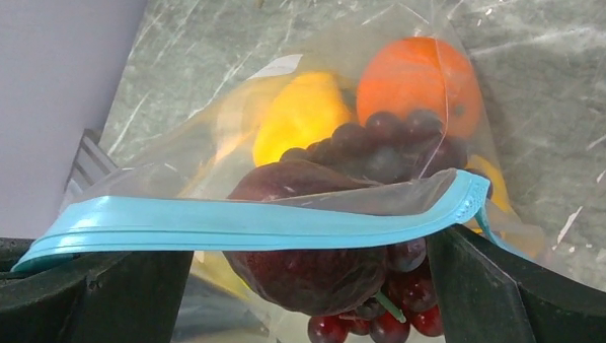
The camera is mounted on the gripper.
1. What's the range from the camera to the spot at [240, 215]?
(A) 3 inches
(B) 4 inches
(B) 4 inches
2. how far is it the spot at [541, 17] to the spot at [240, 215]
(A) 5 inches
(B) 36 inches
(C) 10 inches
(D) 19 inches
(C) 10 inches
3. Depth-wise, which is further back, the spot at [541, 17] or the spot at [317, 207]?
(A) the spot at [541, 17]
(B) the spot at [317, 207]
(A) the spot at [541, 17]
4. Estimate, in the real 3D scene, the distance from the spot at [317, 207] to the spot at [288, 142].
(A) 6 inches
(B) 9 inches
(A) 6 inches
5. Check if the spot at [239, 81] is closer to camera than the spot at [404, 138].
(A) No
(B) Yes
(A) No
6. Say whether the spot at [288, 142] is located less than 9 inches from the camera that shot this.
(A) No
(B) Yes
(A) No
